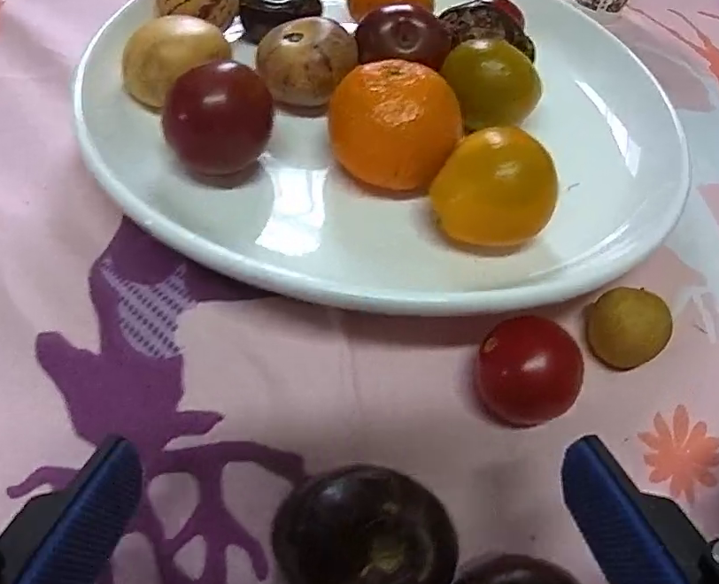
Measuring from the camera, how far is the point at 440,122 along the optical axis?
0.169 meters

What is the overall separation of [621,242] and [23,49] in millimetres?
301

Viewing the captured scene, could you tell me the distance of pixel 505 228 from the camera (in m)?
0.165

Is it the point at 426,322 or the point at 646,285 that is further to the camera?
the point at 646,285

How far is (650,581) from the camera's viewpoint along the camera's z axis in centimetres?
7.1

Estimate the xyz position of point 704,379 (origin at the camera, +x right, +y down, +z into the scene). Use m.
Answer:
(0.125, 0.032, 0.167)

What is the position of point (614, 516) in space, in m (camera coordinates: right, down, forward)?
(0.047, 0.042, 0.087)

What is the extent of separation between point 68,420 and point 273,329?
0.221 feet

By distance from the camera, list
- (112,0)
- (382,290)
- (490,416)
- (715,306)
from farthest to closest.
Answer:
(112,0) → (715,306) → (490,416) → (382,290)

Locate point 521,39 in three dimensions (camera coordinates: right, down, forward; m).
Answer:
(0.074, -0.115, 0.222)

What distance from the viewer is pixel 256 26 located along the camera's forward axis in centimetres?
23.1

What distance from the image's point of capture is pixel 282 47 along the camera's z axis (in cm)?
19.3

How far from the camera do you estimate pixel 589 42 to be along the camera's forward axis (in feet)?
0.813

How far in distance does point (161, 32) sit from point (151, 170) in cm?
5.9

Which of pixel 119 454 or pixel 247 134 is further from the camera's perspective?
pixel 247 134

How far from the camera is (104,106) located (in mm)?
181

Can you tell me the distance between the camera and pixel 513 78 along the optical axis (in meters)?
0.194

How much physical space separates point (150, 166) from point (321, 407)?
0.104 meters

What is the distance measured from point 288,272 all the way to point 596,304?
0.104 meters

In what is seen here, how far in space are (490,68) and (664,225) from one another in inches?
3.48

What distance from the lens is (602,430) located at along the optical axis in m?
0.155

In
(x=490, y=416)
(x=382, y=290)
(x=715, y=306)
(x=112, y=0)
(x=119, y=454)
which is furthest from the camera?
(x=112, y=0)

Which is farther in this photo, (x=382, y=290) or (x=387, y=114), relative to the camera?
(x=387, y=114)
